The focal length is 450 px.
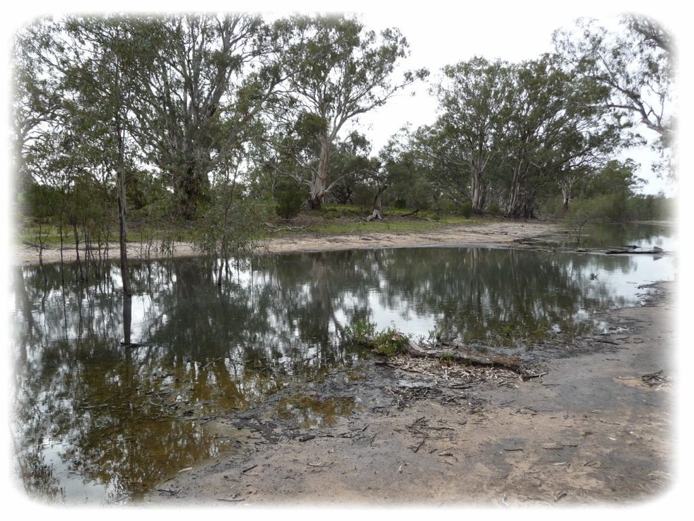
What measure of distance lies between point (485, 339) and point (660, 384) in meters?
2.93

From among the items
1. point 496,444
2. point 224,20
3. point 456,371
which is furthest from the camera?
point 224,20

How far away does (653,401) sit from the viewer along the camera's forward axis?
5.11 metres

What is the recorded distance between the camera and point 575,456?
13.0 feet

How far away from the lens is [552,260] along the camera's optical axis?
20.4 metres

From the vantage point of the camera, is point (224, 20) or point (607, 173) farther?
point (607, 173)

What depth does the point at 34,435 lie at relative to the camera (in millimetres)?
4648

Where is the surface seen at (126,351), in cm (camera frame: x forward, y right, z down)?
(766, -372, 153)

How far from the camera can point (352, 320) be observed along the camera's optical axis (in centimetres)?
979

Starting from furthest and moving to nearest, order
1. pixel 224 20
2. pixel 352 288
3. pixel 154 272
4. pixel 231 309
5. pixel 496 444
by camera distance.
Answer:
pixel 224 20
pixel 154 272
pixel 352 288
pixel 231 309
pixel 496 444

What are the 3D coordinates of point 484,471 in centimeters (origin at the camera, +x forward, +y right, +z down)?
(372, 112, 173)

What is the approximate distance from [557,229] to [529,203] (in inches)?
544

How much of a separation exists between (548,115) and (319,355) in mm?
47093

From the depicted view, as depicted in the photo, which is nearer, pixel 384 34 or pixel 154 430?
pixel 154 430

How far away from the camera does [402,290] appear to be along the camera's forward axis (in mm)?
13297

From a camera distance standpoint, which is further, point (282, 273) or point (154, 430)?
point (282, 273)

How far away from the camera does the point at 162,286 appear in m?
13.9

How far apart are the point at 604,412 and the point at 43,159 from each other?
48.4 ft

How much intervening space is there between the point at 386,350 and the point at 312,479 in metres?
3.55

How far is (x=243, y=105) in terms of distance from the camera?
53.7 ft

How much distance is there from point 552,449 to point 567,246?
25.8 meters

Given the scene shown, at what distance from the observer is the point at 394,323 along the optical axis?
30.3 feet

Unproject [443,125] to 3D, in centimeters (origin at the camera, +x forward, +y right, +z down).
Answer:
(5056, 1079, -1499)
